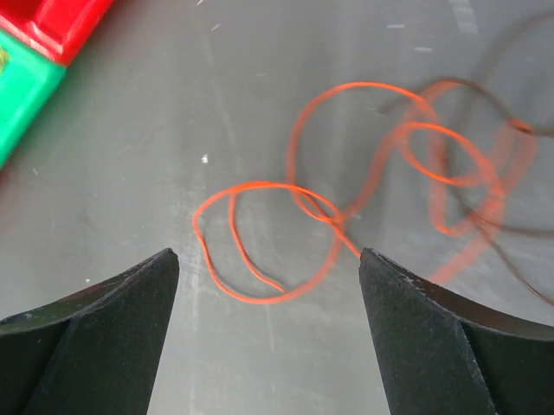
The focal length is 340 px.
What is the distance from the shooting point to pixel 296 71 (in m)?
0.217

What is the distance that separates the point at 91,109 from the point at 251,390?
25.6 centimetres

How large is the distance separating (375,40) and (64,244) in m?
0.296

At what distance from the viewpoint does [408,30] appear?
195 mm

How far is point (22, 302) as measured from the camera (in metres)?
0.325

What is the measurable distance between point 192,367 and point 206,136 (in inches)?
7.33

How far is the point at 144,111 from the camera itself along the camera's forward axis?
254 mm

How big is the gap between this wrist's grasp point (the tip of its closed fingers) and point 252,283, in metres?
0.107

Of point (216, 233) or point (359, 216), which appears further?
point (216, 233)

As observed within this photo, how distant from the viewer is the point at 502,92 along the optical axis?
0.186 metres

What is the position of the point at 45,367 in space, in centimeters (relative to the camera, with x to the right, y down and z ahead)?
(-4.2, 2.9, 6.2)

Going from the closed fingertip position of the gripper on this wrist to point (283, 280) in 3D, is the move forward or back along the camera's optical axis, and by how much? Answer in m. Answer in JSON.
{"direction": "forward", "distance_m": 0.093}

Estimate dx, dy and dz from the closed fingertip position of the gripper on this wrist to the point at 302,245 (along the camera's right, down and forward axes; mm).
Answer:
(21, 4, 84)

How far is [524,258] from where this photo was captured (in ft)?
0.639

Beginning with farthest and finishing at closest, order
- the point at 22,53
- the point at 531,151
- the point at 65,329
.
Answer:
the point at 22,53 → the point at 531,151 → the point at 65,329

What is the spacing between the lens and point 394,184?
0.210 metres

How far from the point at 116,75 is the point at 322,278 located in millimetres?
216

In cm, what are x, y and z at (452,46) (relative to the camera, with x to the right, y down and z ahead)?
(9.9, -9.3, 18.9)

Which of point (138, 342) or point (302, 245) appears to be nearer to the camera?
point (138, 342)

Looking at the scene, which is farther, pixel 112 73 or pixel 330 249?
pixel 112 73

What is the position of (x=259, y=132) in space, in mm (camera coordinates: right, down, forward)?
(-12, -53, 230)

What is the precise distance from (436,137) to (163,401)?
30.0cm

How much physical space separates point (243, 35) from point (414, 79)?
0.370ft

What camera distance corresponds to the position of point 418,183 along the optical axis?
0.674 ft

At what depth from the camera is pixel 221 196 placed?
0.806 ft

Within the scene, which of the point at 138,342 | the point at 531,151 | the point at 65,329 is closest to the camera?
the point at 65,329

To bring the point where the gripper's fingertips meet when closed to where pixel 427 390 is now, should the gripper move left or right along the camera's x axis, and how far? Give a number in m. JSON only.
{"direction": "right", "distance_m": 0.042}
